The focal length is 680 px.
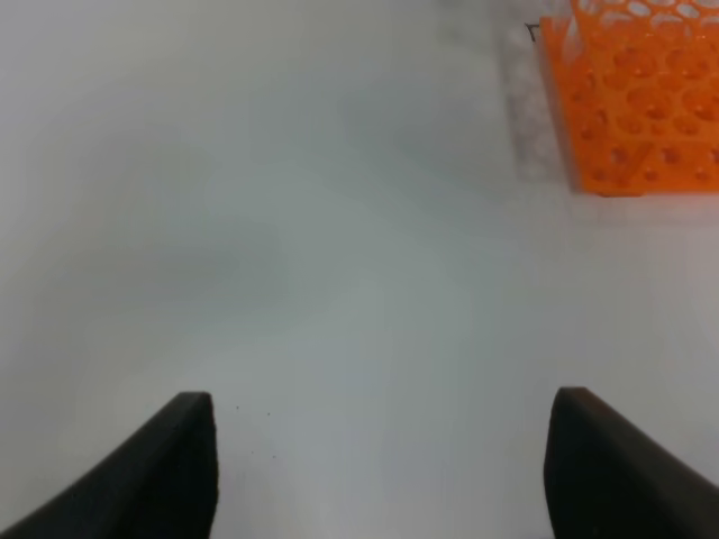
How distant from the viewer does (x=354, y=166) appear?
44.9cm

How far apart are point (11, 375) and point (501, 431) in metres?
0.258

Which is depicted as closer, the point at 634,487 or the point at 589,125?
the point at 634,487

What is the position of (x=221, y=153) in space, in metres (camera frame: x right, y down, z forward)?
(-0.094, -0.079, 0.446)

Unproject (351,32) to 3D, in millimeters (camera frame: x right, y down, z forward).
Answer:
(-12, -183, 520)

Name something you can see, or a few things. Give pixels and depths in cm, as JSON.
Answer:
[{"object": "rack", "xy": [635, 101], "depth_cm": 44.3}]

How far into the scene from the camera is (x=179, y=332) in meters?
0.377

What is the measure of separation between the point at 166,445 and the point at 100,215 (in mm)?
340

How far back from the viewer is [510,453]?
1.173ft

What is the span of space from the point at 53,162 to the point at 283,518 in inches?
10.39

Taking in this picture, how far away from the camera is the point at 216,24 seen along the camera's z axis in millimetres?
510

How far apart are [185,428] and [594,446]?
0.217ft

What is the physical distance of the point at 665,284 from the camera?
422 mm

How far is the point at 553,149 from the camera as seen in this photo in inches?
18.62

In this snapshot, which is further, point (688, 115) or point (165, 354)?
point (688, 115)

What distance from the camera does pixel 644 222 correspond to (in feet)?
1.461

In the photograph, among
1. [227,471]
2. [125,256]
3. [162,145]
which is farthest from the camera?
[162,145]

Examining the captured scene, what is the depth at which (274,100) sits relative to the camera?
1.559 ft
